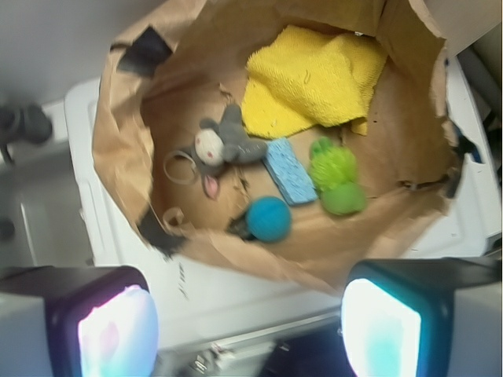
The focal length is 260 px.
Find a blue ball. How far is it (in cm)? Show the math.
Pixel: (269, 218)
Edges: (245, 219), (291, 219)
Apparent size = 291 - 245 = 46 px
Physical size ≈ 4.1 cm
Distance = focal length × physical size / apparent size = 260 × 4.1 / 46 = 23.2 cm
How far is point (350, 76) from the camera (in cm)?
22.3
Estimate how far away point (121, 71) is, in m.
0.162
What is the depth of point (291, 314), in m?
0.256
